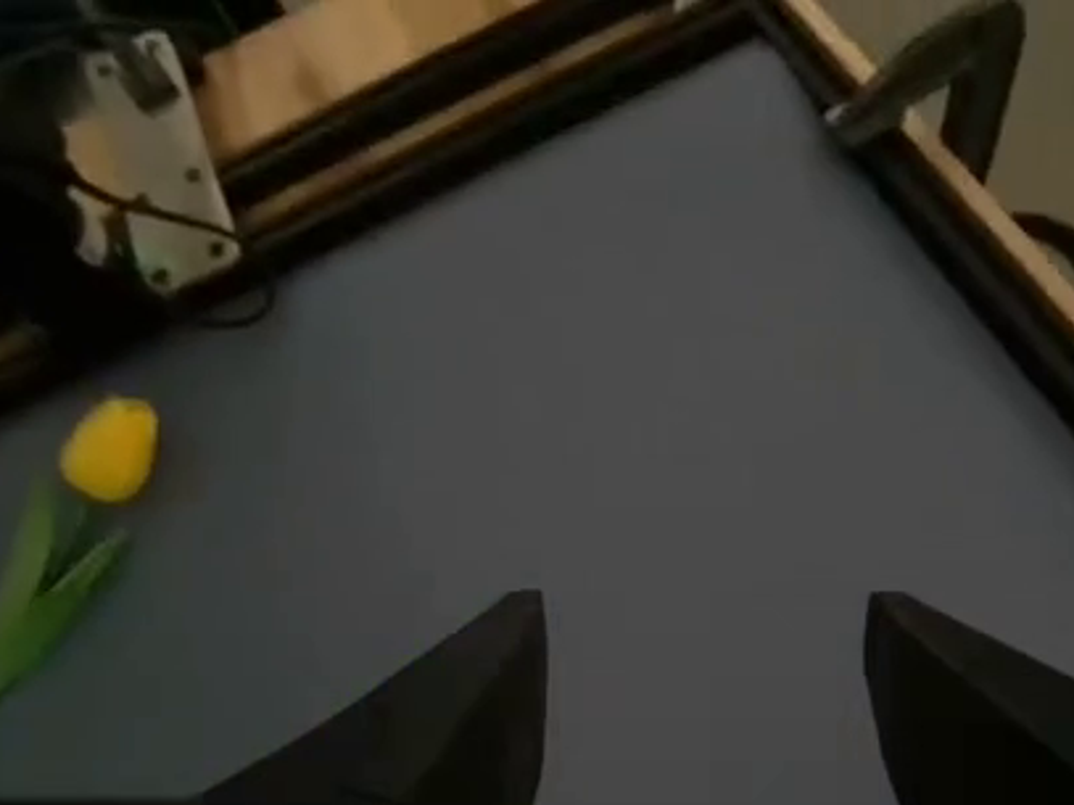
Measured across, the yellow tulip comes to 1.5 inches.
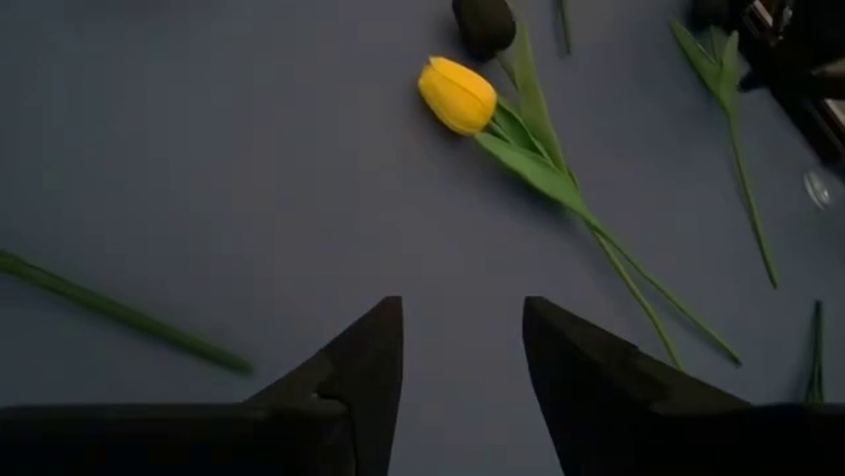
Measured across, the central yellow tulip comes to 1.9 inches.
